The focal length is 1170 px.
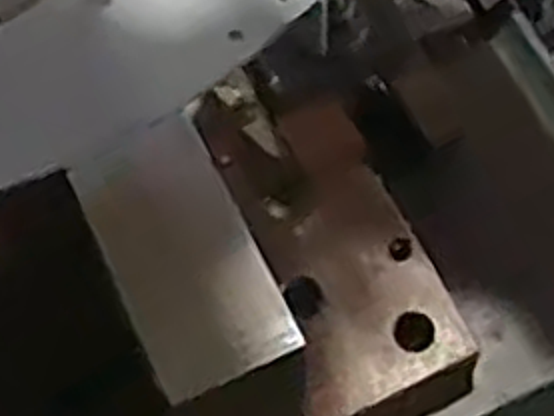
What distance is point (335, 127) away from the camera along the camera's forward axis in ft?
1.500

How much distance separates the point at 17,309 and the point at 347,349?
0.126m

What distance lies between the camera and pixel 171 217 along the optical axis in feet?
1.115

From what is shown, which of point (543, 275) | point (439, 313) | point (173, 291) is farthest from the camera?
point (543, 275)

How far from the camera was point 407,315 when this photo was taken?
1.392ft

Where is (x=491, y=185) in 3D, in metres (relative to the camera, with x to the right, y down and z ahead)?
(0.088, -0.009, 0.477)

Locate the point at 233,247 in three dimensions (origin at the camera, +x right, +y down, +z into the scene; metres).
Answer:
(-0.012, 0.011, 0.335)

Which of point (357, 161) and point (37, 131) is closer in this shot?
point (37, 131)

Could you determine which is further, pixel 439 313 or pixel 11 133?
pixel 439 313

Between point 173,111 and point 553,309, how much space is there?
0.196 metres

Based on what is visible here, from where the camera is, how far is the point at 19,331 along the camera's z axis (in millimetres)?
451

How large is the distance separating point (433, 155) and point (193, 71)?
0.151 meters

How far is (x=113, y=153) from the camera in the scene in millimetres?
348

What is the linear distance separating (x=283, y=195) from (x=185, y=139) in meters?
0.101

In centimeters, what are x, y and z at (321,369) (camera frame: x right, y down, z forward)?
(1.6, 5.6, 41.7)

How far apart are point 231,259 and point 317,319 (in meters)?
0.099

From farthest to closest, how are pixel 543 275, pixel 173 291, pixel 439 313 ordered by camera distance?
pixel 543 275, pixel 439 313, pixel 173 291

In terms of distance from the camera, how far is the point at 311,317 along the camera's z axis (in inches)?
16.75

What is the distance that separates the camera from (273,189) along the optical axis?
17.64 inches

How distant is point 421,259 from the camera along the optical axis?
1.418 feet

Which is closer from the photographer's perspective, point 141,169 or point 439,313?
point 141,169

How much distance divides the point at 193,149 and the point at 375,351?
11.3 centimetres

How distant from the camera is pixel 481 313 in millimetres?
456
